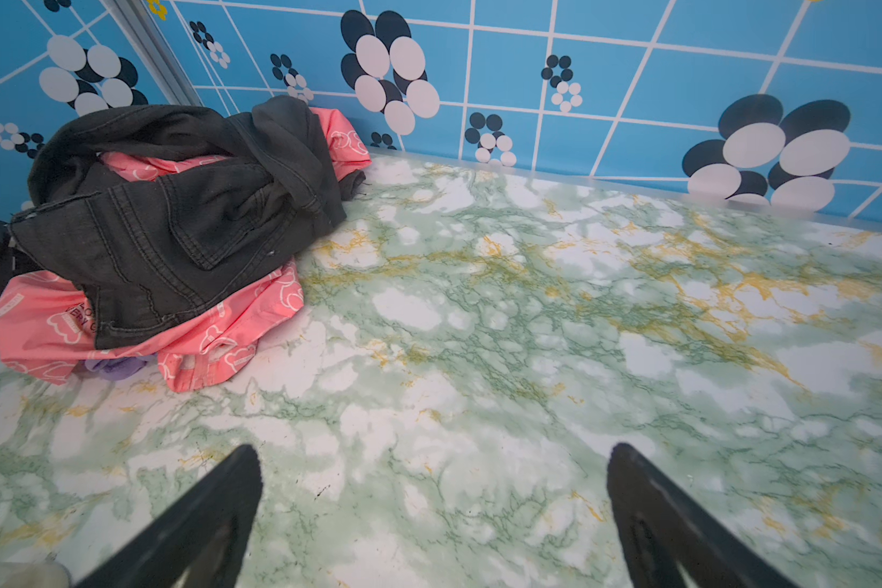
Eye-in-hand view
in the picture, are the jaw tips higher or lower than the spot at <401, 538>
Higher.

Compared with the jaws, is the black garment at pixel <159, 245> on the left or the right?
Left.

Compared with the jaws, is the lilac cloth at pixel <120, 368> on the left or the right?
Left.

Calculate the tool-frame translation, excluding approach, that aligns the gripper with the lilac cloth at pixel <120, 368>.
32.6cm left and 18.4cm down.

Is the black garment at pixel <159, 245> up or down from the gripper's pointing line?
Down.

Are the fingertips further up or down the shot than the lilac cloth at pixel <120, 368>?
Down.

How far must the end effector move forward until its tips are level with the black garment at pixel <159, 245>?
25.2cm.

